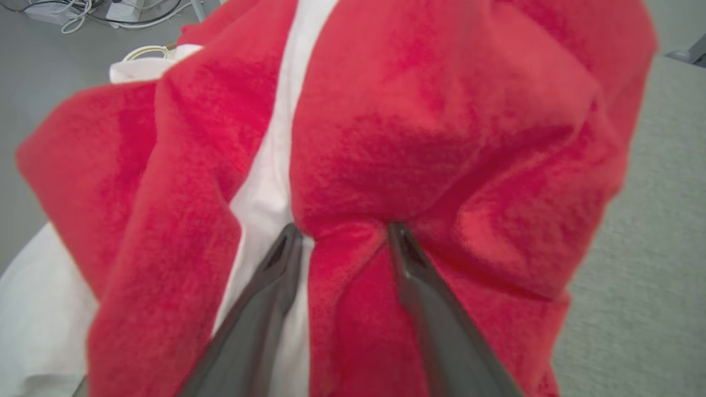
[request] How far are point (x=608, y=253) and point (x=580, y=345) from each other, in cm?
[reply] It's about 4.6cm.
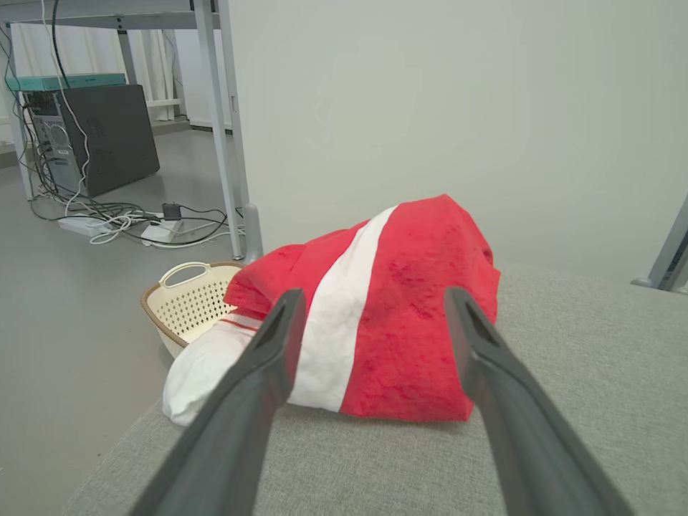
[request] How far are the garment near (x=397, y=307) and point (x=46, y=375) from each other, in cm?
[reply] It's about 90.8cm.
